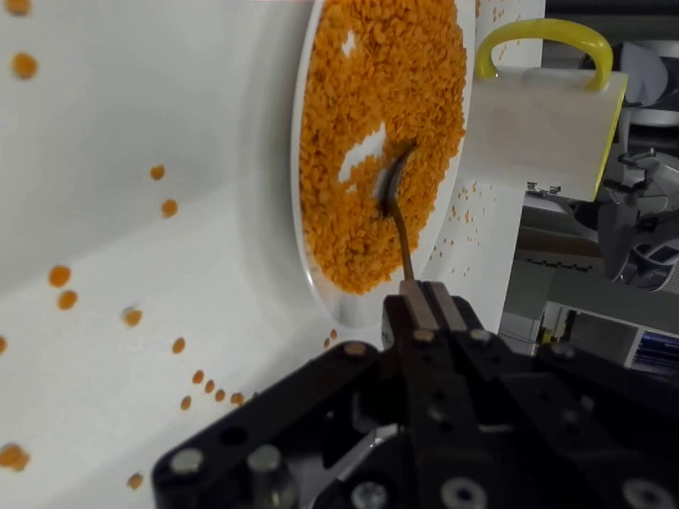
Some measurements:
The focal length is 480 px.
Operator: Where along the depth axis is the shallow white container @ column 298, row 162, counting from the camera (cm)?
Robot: About 15 cm
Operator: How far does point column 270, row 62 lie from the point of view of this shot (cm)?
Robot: About 15 cm
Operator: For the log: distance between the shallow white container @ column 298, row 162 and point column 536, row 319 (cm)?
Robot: About 225 cm
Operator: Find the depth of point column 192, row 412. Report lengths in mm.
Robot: About 153 mm
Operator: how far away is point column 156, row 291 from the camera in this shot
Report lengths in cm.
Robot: About 13 cm
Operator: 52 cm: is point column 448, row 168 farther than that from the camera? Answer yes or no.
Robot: No
